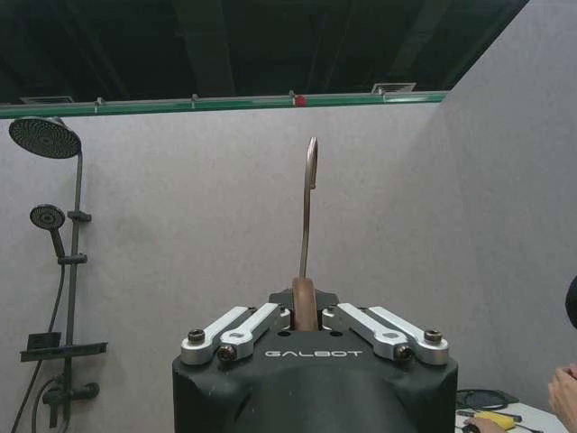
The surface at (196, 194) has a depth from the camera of 65.7 in.
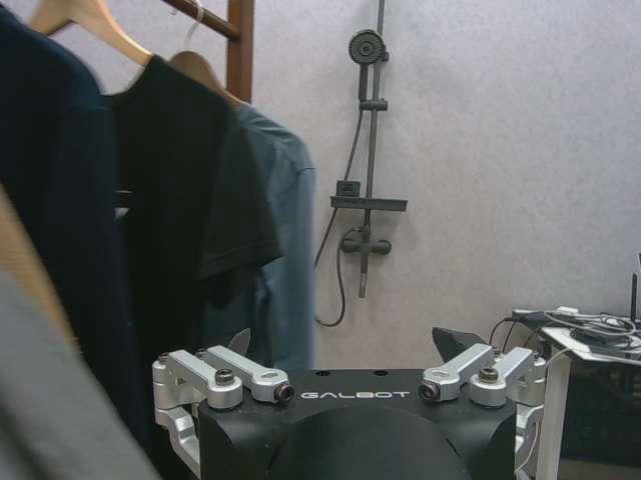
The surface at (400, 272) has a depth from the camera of 61.7 in.
